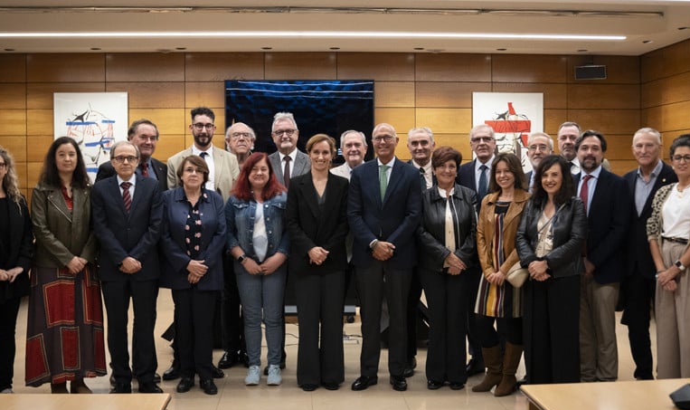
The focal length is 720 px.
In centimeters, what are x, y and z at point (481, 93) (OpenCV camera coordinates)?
(223, -182, 1168)

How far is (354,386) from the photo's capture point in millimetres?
5190

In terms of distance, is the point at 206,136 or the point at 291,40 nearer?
the point at 206,136

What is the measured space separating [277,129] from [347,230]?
4.02 ft

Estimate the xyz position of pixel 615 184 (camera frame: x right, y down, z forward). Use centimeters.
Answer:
(188, -14, 494)

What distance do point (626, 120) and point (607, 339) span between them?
25.6ft

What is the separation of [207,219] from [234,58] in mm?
6940

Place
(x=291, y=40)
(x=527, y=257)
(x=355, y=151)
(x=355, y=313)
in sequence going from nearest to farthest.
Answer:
(x=527, y=257) < (x=355, y=151) < (x=355, y=313) < (x=291, y=40)

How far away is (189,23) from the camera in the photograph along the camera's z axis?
9.48 m

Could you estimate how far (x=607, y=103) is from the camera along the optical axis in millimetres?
11810

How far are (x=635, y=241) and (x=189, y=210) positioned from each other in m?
3.15

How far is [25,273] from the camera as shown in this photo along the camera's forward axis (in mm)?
4989

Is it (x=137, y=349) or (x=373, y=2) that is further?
(x=373, y=2)

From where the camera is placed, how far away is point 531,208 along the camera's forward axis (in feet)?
15.6

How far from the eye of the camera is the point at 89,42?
1058 centimetres

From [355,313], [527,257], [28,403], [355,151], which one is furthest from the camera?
[355,313]

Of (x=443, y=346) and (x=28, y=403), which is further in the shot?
(x=443, y=346)

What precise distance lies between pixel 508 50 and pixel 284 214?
23.6 ft

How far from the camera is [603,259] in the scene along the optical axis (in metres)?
4.93

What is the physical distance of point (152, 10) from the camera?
29.2 ft

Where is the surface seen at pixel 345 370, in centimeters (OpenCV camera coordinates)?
(0, 133, 577)

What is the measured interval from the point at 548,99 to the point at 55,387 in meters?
9.12

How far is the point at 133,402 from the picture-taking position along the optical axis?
2.88 meters
